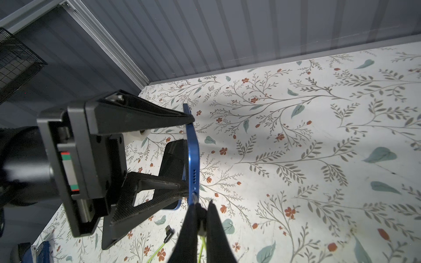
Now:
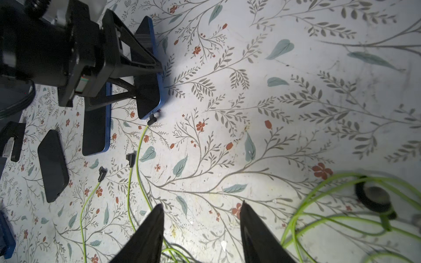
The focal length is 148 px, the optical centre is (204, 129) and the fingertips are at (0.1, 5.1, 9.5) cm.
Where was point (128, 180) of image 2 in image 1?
[199, 252]
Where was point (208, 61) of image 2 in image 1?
[294, 148]
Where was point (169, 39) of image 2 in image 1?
[250, 122]
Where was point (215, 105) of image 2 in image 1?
[307, 194]
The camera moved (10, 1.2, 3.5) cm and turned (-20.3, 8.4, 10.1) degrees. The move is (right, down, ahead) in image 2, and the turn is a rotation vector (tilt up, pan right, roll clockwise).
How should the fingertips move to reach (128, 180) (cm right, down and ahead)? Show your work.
Match in image 1: (199, 252)
Lens distortion: small
With the camera's turn undone = (199, 252) rotated by (20.3, -8.4, -10.1) degrees = (194, 183)
Disparity in x = 194 - 128 = 66 px
Pixels from centre = 194 - 204 = -10 px
Depth = (focal length · move right - pixels from centre · move ahead) / disparity = (148 · 10 - (-10) · 3.5) / 66 = (1480 - (-35)) / 66 = 1515 / 66 = 23.0 cm
Right of the camera ≈ -11.7 cm
Down from the camera ≈ 7.5 cm
Offset = (right, down, depth) - fingertips = (-11.7, 7.5, 23.0) - (0.1, 5.1, 9.5) = (-11.8, 2.4, 13.5) cm
Is that point where the fingertips would close? no
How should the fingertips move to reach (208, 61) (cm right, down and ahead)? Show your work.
Match in image 1: (294, 148)
Lens distortion: small
With the camera's turn undone = (294, 148) rotated by (20.3, -8.4, -10.1) degrees = (266, 82)
Disparity in x = 266 - 208 = 58 px
Pixels from centre = 266 - 204 = 62 px
Depth = (focal length · move right - pixels from centre · move ahead) / disparity = (148 · 10 - 62 · 3.5) / 58 = (1480 - 217) / 58 = 1263 / 58 = 21.8 cm
Right of the camera ≈ 0.7 cm
Down from the camera ≈ -9.3 cm
Offset = (right, down, depth) - fingertips = (0.7, -9.3, 21.8) - (0.1, 5.1, 9.5) = (0.6, -14.4, 12.3) cm
Is that point where the fingertips would close? no
